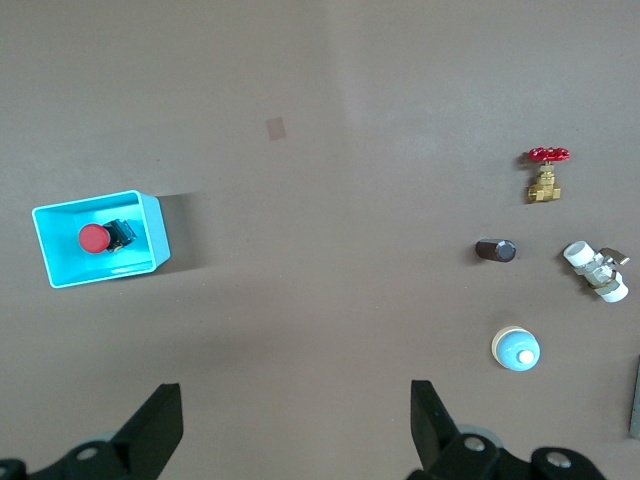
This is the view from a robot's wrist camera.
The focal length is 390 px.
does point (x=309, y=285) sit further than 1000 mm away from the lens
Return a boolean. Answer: false
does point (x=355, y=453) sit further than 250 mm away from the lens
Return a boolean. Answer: true
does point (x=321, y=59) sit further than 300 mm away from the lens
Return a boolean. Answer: true
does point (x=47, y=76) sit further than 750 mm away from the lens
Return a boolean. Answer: false
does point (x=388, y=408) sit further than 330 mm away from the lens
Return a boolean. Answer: true
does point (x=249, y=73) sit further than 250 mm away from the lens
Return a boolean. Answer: true
